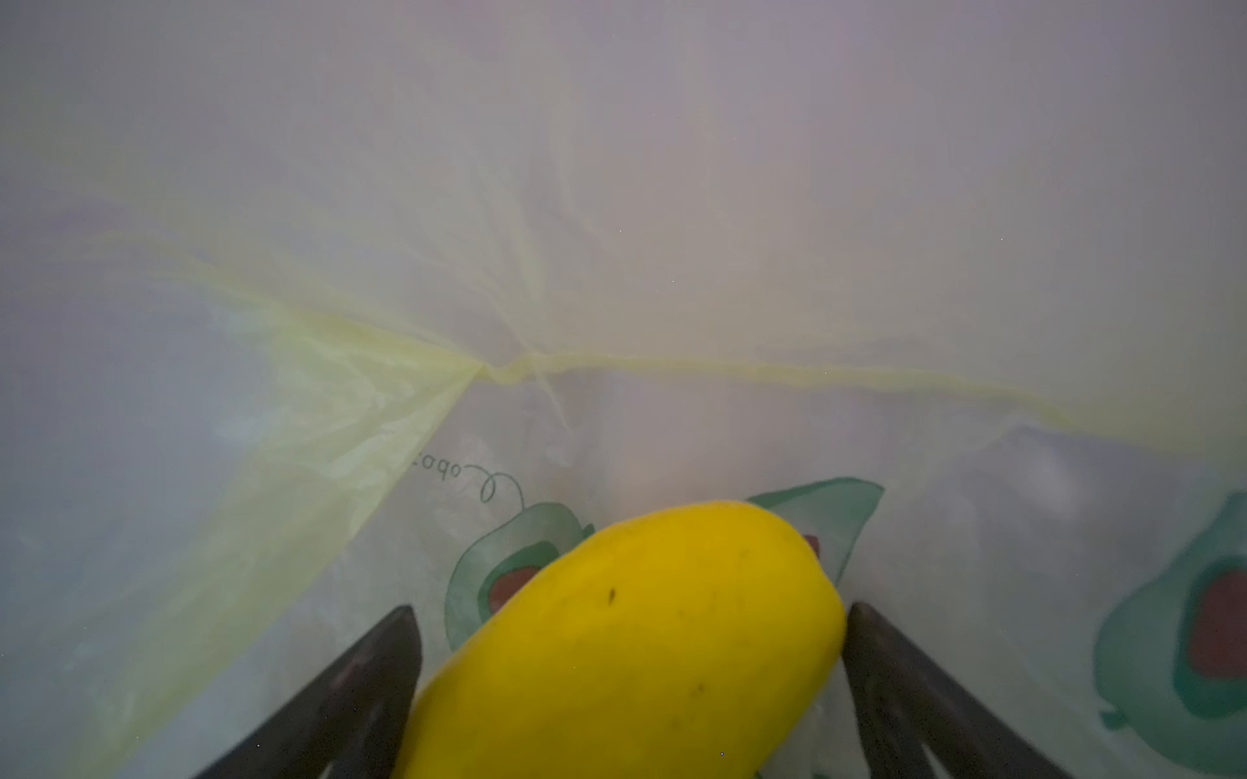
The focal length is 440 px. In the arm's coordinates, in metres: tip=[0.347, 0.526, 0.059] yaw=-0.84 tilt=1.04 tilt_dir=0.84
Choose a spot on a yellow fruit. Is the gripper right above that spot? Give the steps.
Yellow fruit: at (651, 663)
Where the gripper would land: (621, 629)
Offset right in the image ≈ 0.008 m
Offset up in the image ≈ -0.006 m
Image right, in the arm's axes = (cos(yaw), sin(yaw)) = (cos(-0.84), sin(-0.84)) = (0.667, -0.745)
Image up, in the arm's axes = (-sin(yaw), cos(yaw)) = (0.745, 0.667)
Move = offset right × image right + offset up × image up = 0.008 × (0.667, -0.745) + (-0.006) × (0.745, 0.667) = (0.001, -0.010) m
New position = tip + move = (0.347, 0.526) + (0.001, -0.010) = (0.348, 0.516) m
Distance to move = √(0.001² + (-0.010)²) = 0.010 m
Lined up (within 0.02 m)? 0.010 < 0.02, so yes
